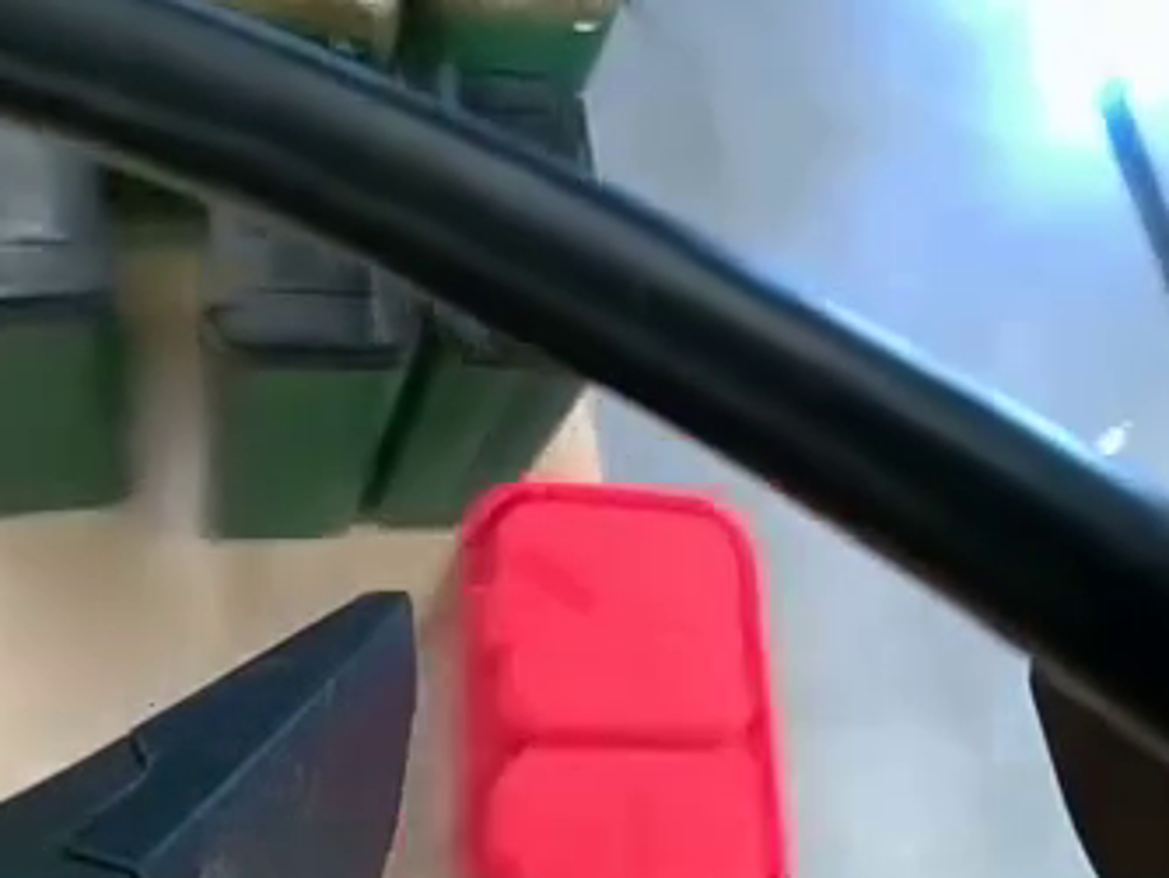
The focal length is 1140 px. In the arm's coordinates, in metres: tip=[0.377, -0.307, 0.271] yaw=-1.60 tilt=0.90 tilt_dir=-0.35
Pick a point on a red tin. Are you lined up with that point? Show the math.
Red tin: at (621, 718)
Going straight down, the gripper lands at: (570, 737)
Error right in the image ≈ 0.007 m
Error up in the image ≈ 0.002 m
Image right, in the arm's axes = (cos(yaw), sin(yaw)) = (cos(-1.60), sin(-1.60)) = (-0.029, -1.000)
Image up, in the arm's axes = (-sin(yaw), cos(yaw)) = (1.000, -0.029)
Move = error right × image right + error up × image up = 0.007 × (-0.029, -1.000) + 0.002 × (1.000, -0.029) = (0.002, -0.007) m
New position = tip + move = (0.377, -0.307) + (0.002, -0.007) = (0.379, -0.314) m
Distance to move = √(0.002² + (-0.007)²) = 0.007 m
Lined up (within 0.02 m)? 0.007 < 0.02, so yes
